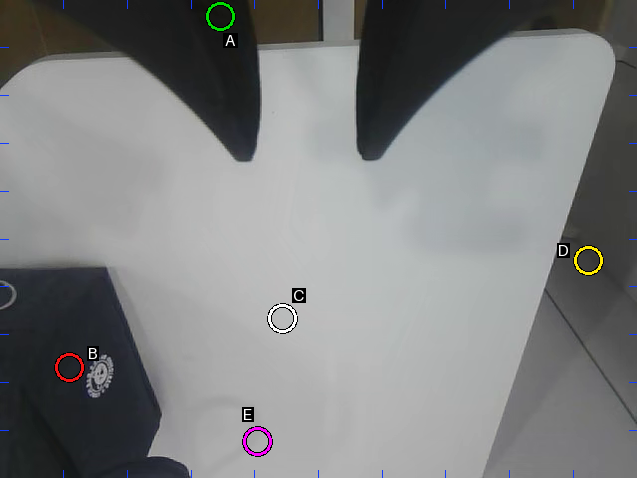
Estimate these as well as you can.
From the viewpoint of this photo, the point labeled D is 49.8 inches away.
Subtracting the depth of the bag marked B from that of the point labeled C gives 4.4 inches.
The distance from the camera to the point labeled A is 3.3 inches.
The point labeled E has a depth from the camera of 23.6 inches.
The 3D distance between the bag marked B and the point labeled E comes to 11.6 inches.
